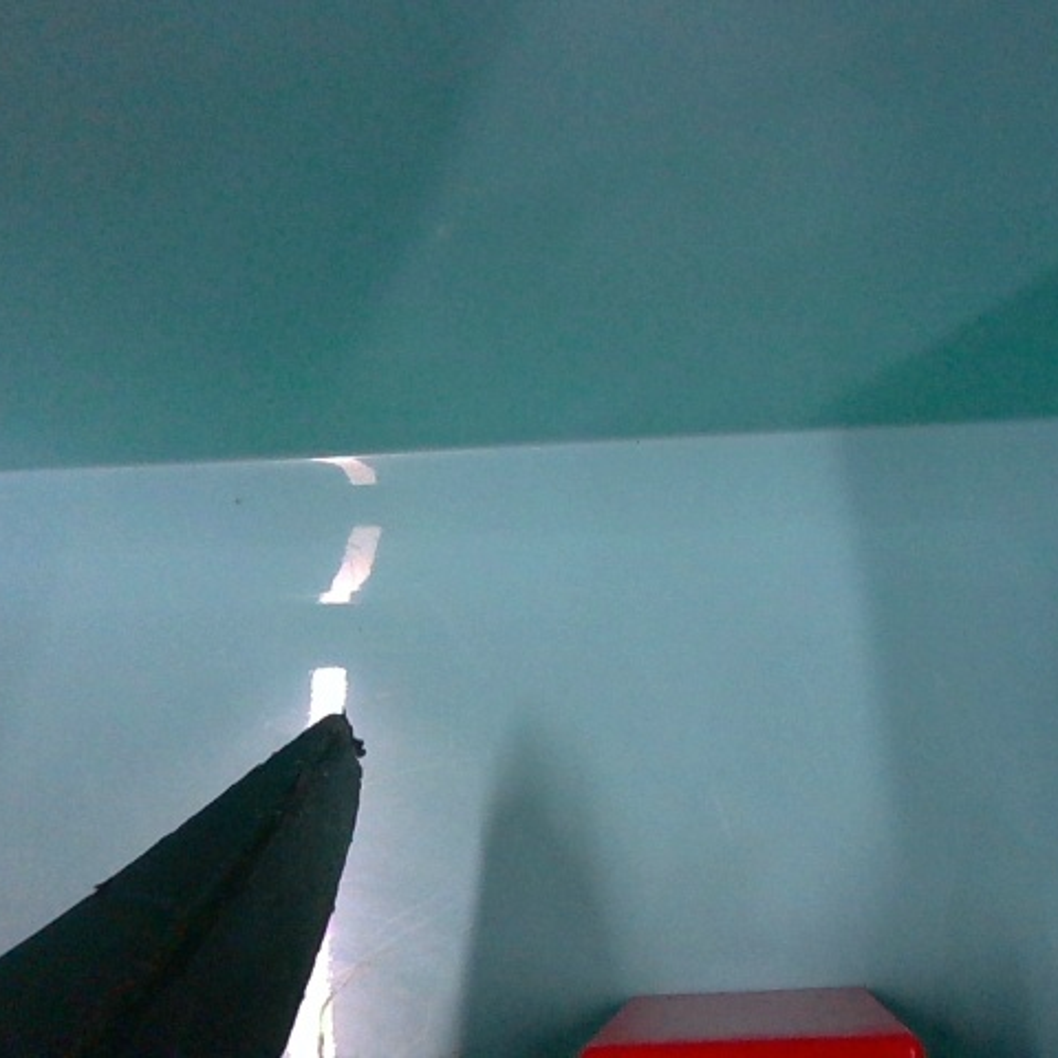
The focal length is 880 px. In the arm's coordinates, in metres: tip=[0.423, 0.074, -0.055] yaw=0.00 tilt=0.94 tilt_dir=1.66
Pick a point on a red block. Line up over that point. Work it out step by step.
Red block: pixel (748, 1019)
Spot straight below the gripper: (729, 777)
Offset right in the image ~ 0.002 m
Offset up in the image ~ -0.028 m
Image right, in the arm's axes = (cos(yaw), sin(yaw)) = (cos(0.00), sin(0.00)) = (1.000, 0.000)
Image up, in the arm's axes = (-sin(yaw), cos(yaw)) = (0.000, 1.000)
Move = offset right * image right + offset up * image up = 0.002 * (1.000, 0.000) + (-0.028) * (0.000, 1.000) = (0.002, -0.028) m
New position = tip + move = (0.423, 0.074) + (0.002, -0.028) = (0.425, 0.046) m
Length of the move = sqrt(0.002**2 + (-0.028)**2) = 0.028 m
Lined up to begin with (within 0.02 m)? 0.028 >= 0.02, so no
